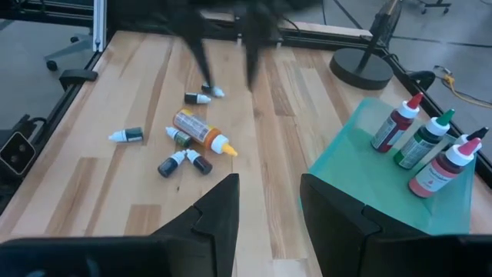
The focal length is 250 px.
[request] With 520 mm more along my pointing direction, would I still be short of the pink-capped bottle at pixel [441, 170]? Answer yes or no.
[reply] no
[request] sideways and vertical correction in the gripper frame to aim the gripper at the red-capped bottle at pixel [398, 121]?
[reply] right 235 mm, down 58 mm
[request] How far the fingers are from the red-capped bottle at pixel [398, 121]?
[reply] 378 mm
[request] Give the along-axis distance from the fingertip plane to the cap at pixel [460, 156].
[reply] 208 mm
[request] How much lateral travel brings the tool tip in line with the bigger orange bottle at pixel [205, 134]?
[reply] left 74 mm
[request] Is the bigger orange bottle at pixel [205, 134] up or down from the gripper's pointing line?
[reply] down
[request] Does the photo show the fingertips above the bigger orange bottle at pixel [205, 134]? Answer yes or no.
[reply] no
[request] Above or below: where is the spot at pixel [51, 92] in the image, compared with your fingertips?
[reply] above
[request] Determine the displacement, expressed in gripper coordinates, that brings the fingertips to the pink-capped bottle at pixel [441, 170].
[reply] right 264 mm, down 107 mm, forward 217 mm
